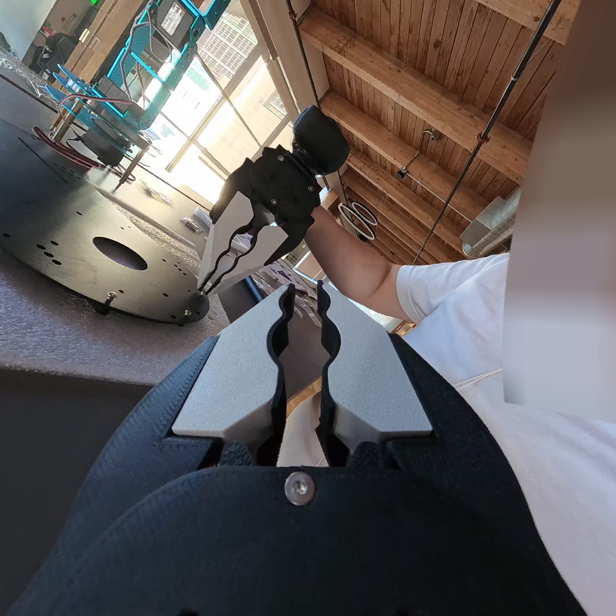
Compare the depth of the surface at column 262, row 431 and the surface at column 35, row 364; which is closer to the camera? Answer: The surface at column 262, row 431.
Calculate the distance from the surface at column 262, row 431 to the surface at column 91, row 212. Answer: About 10.6in.
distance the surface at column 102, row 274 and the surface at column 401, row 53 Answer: About 159.9in.
